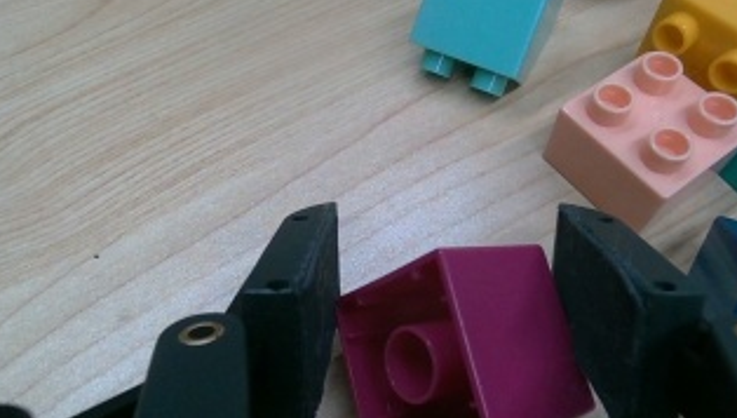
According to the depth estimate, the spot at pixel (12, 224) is 0.133 meters from the camera.
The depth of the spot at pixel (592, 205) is 0.124 meters.
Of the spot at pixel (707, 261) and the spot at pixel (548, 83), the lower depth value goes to the spot at pixel (707, 261).
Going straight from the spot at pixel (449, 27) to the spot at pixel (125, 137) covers 0.093 meters.
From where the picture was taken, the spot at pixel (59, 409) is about 0.109 meters away.
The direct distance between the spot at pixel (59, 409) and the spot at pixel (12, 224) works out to 0.051 meters.
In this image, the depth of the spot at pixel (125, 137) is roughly 0.145 meters.
